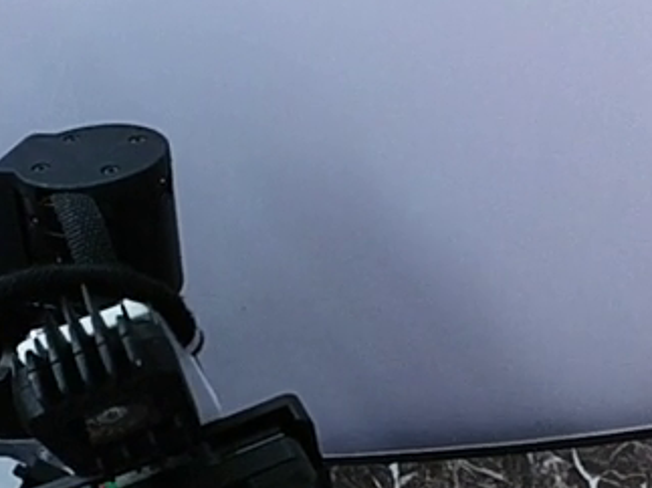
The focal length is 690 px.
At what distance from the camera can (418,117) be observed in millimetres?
469

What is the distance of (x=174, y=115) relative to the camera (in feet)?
1.51

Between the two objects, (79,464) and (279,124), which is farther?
(279,124)

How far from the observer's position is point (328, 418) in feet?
1.98

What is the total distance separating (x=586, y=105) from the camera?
469mm

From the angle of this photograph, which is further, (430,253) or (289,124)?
(430,253)

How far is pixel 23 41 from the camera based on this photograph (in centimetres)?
42.9

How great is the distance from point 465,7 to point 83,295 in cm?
36.3

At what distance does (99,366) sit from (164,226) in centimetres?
11.3

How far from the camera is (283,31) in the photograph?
0.44 meters

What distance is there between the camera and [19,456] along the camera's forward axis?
380 mm

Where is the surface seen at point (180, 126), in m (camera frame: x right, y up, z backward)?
(-0.099, 0.082, -0.466)

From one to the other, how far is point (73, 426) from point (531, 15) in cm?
40.4

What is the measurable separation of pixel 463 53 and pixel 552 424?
363 millimetres

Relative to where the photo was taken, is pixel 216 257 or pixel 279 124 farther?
pixel 216 257

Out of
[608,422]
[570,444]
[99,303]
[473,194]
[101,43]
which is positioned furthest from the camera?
[608,422]

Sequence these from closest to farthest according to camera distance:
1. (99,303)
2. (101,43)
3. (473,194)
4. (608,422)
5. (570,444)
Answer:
(99,303)
(101,43)
(473,194)
(570,444)
(608,422)

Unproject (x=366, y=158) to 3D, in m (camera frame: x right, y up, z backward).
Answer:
(0.029, 0.060, -0.483)

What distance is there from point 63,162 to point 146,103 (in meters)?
0.24

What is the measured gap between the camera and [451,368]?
0.58 metres

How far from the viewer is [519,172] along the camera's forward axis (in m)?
0.49

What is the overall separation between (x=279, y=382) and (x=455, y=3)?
0.34m

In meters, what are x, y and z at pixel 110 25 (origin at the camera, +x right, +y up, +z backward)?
(-0.140, 0.147, -0.427)
